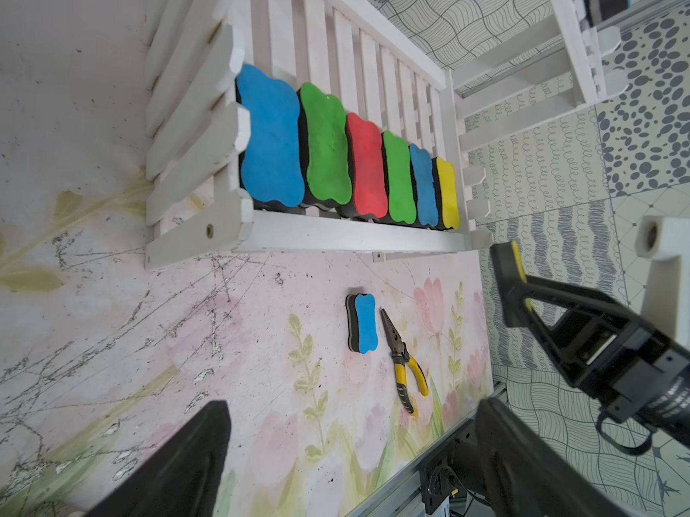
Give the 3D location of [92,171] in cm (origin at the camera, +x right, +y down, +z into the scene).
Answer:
(-19.1, -6.2, 22.4)

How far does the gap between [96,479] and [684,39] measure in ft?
3.374

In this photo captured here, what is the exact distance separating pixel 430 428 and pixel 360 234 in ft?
1.392

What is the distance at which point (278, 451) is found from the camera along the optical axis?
30.3 centimetres

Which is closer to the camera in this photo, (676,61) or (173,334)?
(173,334)

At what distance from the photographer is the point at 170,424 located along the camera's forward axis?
0.794 feet

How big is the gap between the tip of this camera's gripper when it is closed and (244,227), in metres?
0.079

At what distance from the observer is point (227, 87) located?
14.3cm

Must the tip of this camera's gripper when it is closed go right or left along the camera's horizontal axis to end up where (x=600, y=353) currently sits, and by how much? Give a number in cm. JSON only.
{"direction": "right", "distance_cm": 18.3}

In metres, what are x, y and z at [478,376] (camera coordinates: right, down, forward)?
(0.298, 0.247, 0.645)

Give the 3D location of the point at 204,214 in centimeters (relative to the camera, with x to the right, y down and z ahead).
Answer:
(-7.1, -2.1, 14.8)

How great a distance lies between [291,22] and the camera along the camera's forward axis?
0.202m

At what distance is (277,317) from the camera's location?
317 mm

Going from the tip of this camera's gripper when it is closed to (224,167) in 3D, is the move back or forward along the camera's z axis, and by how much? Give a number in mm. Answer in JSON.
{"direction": "forward", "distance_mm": 49}

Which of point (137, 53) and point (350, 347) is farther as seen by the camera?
point (350, 347)

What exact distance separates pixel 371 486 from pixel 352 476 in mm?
41

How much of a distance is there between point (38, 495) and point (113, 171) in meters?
0.209

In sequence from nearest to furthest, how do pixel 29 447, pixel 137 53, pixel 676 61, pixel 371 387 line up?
pixel 29 447 < pixel 137 53 < pixel 371 387 < pixel 676 61

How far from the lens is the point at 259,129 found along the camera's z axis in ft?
0.506

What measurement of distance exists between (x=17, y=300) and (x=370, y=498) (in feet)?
1.342

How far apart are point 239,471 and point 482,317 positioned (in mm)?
603

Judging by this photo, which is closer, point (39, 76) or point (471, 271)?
point (39, 76)

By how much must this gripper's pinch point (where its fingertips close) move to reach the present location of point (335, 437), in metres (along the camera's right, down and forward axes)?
(-0.014, 0.154, 0.258)

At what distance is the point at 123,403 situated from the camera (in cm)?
22.4

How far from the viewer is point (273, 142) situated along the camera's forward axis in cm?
15.9

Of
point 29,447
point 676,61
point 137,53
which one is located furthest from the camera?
point 676,61

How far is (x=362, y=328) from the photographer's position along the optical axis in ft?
1.242
